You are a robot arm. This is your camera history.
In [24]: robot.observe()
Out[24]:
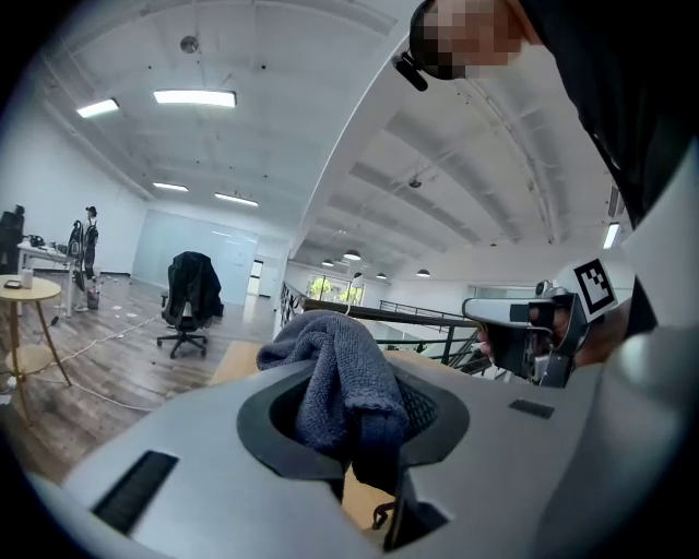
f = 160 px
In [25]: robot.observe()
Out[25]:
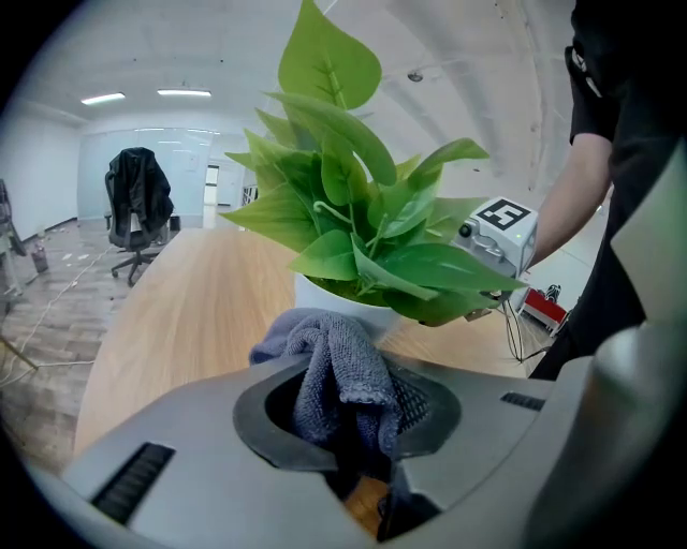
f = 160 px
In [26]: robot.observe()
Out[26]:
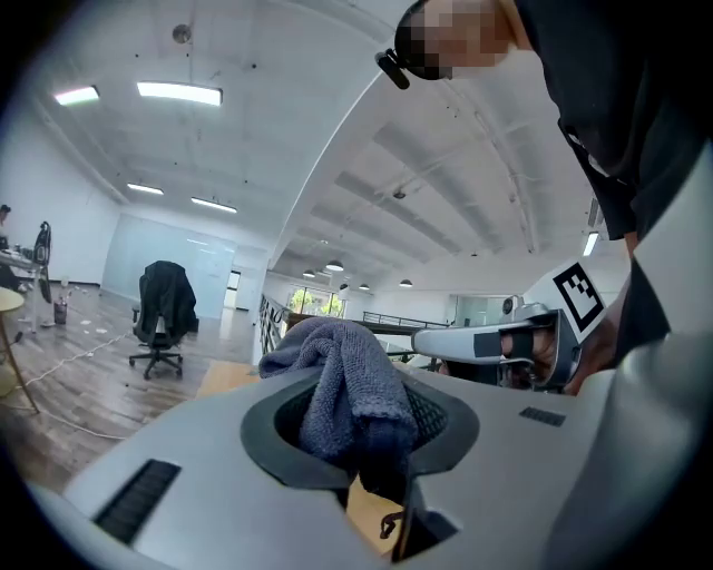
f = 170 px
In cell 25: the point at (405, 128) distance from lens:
3.37 m
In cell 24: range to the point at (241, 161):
3.06 m
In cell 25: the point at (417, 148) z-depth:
4.18 m
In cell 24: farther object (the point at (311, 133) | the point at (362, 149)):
the point at (311, 133)
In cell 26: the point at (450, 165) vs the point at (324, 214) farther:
the point at (324, 214)
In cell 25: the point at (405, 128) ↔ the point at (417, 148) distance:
1.05 m
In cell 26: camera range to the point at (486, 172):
2.15 m
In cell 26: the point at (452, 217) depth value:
3.82 m
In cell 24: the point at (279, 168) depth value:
3.36 m
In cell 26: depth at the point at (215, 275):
3.98 m
